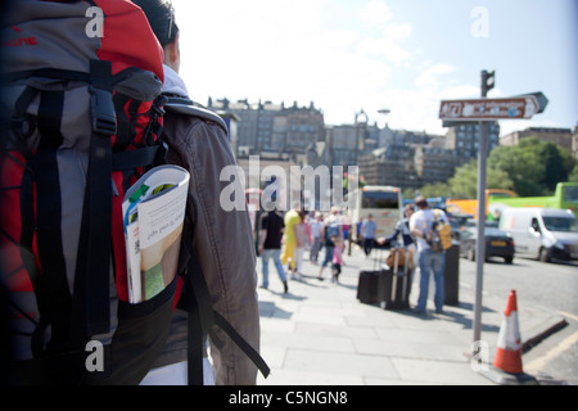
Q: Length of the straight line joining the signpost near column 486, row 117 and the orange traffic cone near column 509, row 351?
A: 2.07 m
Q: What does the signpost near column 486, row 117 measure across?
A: 0.86 m
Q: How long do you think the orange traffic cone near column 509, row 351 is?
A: 0.82 m
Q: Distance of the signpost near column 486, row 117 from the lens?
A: 4.31 m
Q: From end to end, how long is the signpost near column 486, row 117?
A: 2.51 m
